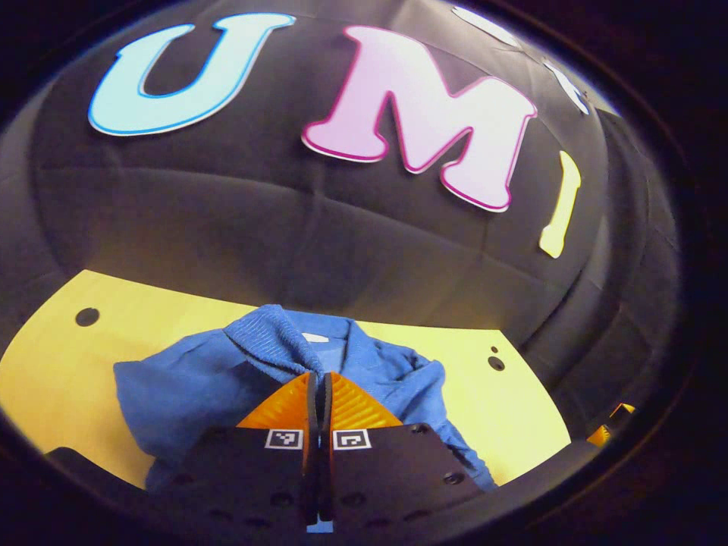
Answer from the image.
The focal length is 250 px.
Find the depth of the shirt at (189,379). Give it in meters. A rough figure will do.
approx. 0.20 m
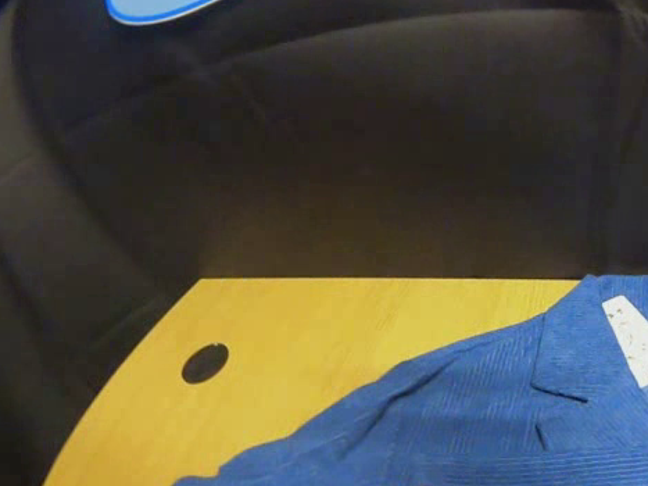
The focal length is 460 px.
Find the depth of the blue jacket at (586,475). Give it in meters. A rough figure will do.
approx. 0.15 m
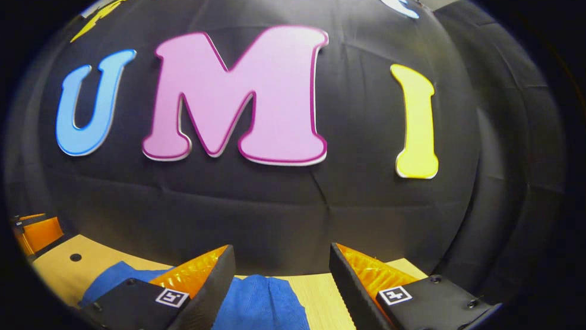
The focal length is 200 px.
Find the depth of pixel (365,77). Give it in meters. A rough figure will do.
approx. 0.34 m
